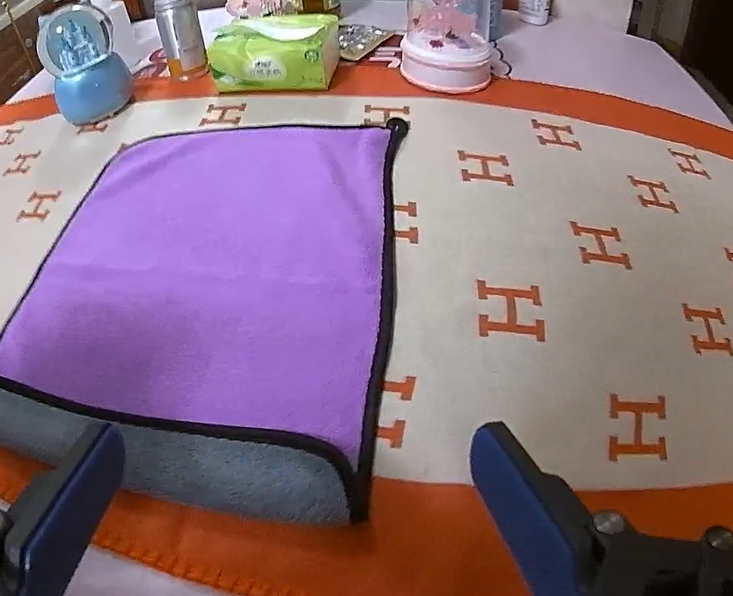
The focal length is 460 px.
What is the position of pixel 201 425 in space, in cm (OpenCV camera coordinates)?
(-9.4, 7.4, 24.4)

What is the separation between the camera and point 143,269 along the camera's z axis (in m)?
0.32

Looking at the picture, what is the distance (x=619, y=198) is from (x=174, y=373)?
395mm

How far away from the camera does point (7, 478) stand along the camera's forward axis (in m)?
0.22

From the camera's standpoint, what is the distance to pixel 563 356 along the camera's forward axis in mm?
280

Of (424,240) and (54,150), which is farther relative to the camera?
(54,150)

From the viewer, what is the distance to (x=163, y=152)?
40.1 cm

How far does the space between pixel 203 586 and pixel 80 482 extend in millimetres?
167

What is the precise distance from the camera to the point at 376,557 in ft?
0.69

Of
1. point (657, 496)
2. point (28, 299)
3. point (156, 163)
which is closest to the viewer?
point (657, 496)

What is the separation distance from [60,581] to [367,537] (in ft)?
0.59

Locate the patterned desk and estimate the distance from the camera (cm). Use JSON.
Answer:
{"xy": [631, 260], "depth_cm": 32.8}

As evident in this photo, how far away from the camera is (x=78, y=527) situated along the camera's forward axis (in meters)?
0.07

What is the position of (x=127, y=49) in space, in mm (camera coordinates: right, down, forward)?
(-348, -382, 550)

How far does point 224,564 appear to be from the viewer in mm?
205

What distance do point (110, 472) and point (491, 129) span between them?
43.6cm

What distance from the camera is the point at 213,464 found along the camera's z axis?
22.6 centimetres

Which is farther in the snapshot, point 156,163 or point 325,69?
point 325,69
